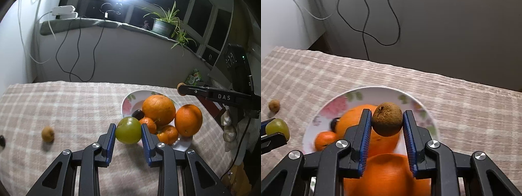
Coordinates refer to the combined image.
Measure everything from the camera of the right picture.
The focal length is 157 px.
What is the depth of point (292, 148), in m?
0.21
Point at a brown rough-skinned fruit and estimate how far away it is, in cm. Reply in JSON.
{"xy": [387, 122], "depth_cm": 11.1}
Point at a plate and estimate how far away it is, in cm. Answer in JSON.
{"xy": [410, 102], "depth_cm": 20.6}
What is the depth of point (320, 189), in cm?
4.7
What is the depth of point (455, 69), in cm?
58.5
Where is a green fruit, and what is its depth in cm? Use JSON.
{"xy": [277, 127], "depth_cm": 14.9}
